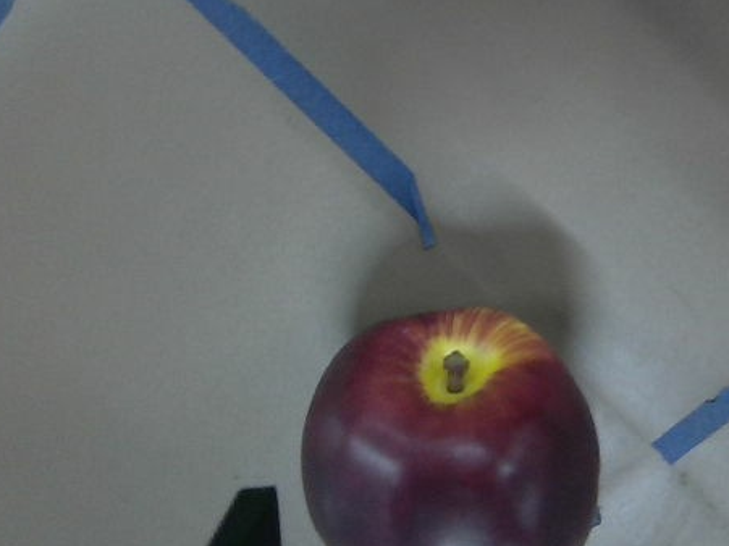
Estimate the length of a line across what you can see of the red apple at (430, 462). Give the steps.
Real size ≈ 7.4 cm
Endpoints: (303, 462), (598, 462)
Apparent size = 598 - 303 = 295 px
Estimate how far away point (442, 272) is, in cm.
22.5
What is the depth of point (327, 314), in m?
0.233
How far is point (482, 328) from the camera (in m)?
0.195
